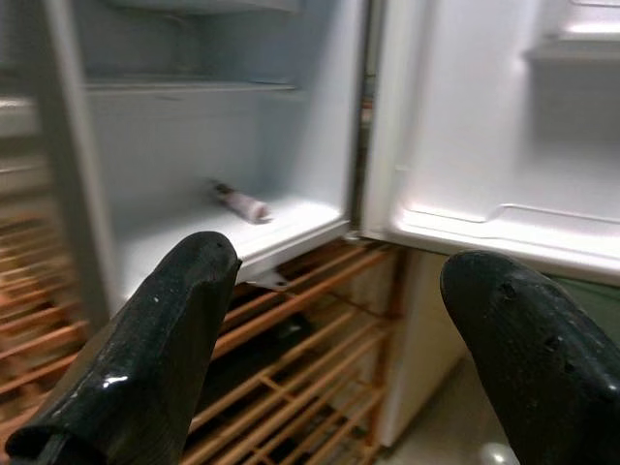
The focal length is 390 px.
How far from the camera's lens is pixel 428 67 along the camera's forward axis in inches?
17.96

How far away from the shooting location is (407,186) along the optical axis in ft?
1.74

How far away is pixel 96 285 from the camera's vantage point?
306 millimetres

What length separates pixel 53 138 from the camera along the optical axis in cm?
26.6

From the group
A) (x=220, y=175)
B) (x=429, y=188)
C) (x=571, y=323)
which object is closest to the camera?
(x=571, y=323)

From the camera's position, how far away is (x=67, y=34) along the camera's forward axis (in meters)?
0.24

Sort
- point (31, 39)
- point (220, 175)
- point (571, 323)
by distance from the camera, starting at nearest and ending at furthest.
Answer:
point (571, 323), point (31, 39), point (220, 175)

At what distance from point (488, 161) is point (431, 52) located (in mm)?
143

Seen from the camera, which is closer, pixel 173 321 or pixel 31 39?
pixel 173 321

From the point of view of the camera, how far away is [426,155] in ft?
1.63

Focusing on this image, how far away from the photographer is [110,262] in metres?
0.30

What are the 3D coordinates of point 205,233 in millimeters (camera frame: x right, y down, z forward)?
(-24, 2, 93)

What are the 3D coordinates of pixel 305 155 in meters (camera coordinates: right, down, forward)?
(-0.003, -0.107, 0.593)

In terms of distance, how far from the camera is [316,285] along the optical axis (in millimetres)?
496

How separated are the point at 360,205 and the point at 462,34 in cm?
24.5

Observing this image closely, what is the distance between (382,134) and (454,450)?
76.9 centimetres

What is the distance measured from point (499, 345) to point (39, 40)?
0.29 meters

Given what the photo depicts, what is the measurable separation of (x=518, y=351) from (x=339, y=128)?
49.0 centimetres

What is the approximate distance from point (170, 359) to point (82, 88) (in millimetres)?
260

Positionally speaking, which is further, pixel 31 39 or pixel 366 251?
pixel 366 251

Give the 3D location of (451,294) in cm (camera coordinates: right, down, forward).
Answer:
(3.6, 1.7, 9.7)

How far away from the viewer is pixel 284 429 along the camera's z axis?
0.56m

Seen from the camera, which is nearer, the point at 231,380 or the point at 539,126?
the point at 539,126
